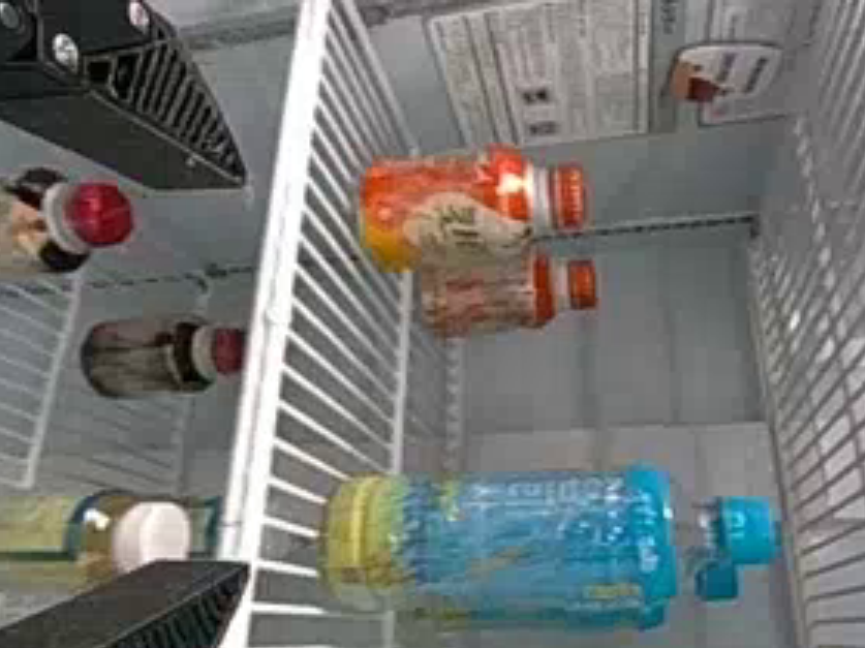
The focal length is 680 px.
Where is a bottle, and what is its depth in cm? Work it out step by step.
Position in the image: (13, 227)
Edge pixels: (19, 177), (32, 275)
Span in pixels = √((32 - 19)² + (275 - 177)²) = 99 px
True span ≈ 5.7 cm
Depth = focal length × true span / span in pixels = 680 × 5.7 / 99 = 39.2 cm
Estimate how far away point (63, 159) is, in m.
0.540
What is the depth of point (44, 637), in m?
0.118
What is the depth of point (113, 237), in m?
0.408
